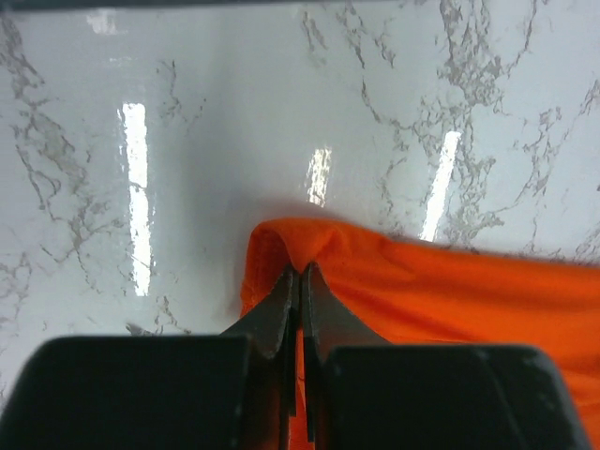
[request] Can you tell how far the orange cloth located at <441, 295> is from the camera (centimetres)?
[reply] Approx. 18.3 cm.
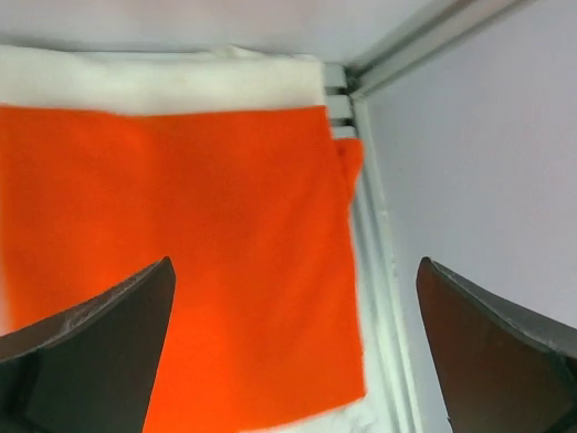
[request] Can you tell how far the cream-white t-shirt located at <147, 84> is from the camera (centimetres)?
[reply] Approx. 29.8 cm.
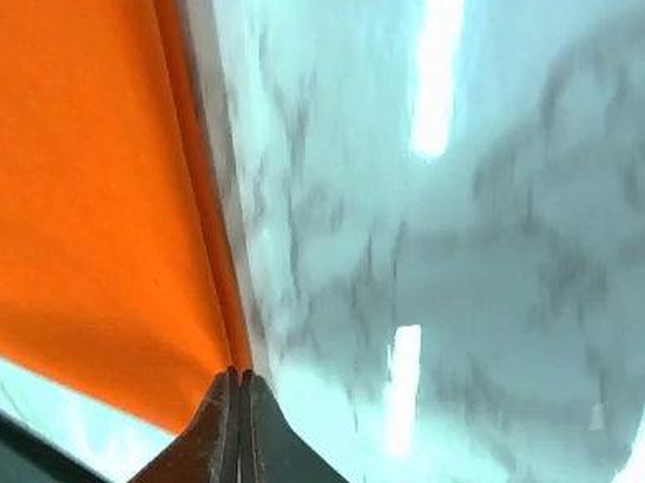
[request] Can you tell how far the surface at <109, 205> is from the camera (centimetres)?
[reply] Approx. 14.8 cm.
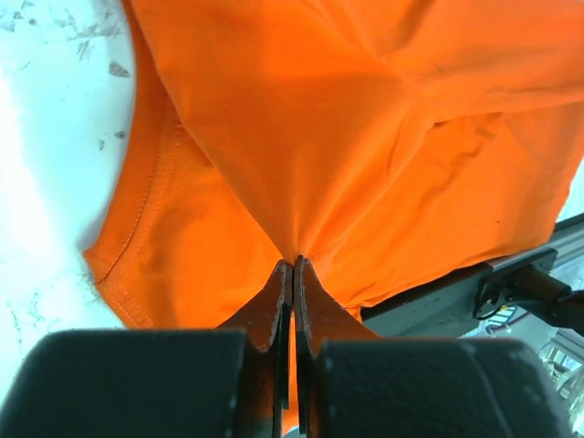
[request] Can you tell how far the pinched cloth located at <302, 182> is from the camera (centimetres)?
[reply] Approx. 17.5 cm.
